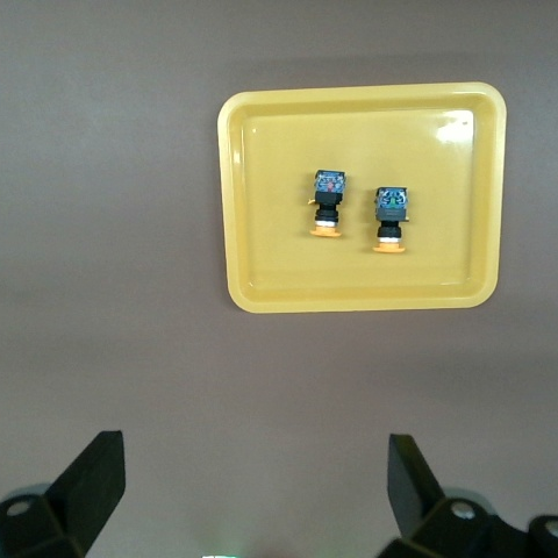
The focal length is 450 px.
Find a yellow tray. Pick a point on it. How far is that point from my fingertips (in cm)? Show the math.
Where the fingertips would meet: pixel (260, 444), depth ~ 16.4 cm
Yellow tray: pixel (430, 138), depth ~ 54.6 cm
Forward = object depth - fingertip depth = 54.6 - 16.4 = 38.2 cm
Right of the fingertips ~ 18.2 cm
Down from the fingertips ~ -23.3 cm
Distance = sqrt(forward**2 + right**2 + down**2) = sqrt(38.2**2 + 18.2**2 + (-23.3)**2) = 48.3 cm
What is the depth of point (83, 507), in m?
0.12
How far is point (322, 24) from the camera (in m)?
0.52
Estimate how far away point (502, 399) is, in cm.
60.5
